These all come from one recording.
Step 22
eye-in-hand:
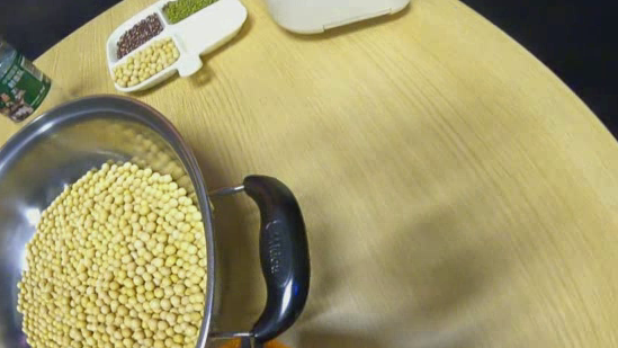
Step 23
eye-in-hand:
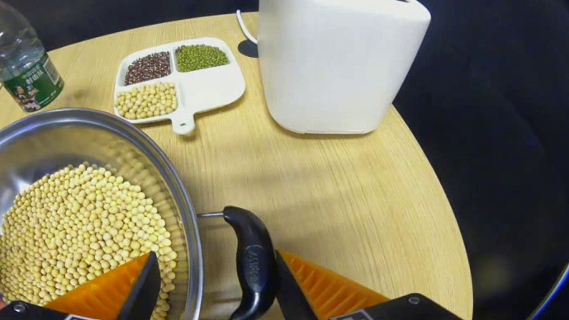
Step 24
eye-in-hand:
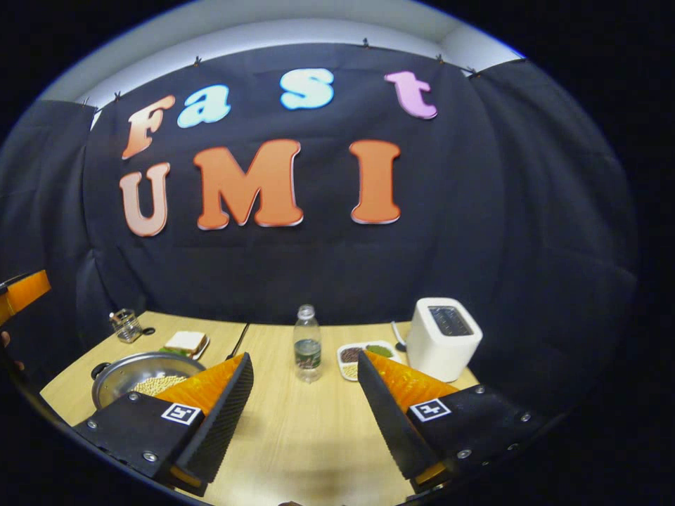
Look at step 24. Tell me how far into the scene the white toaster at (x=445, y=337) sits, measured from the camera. 37.7cm.
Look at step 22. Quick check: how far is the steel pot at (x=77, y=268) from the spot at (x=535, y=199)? 30.5cm.
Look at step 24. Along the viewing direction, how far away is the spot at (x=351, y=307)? 75.7cm.
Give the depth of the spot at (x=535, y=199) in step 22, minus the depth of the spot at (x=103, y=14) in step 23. -17.8cm.
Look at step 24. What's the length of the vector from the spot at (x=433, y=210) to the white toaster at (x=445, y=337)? 44.6cm.
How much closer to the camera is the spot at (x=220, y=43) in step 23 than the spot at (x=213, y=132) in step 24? 20.1cm.
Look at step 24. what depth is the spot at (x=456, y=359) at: 36.9cm.
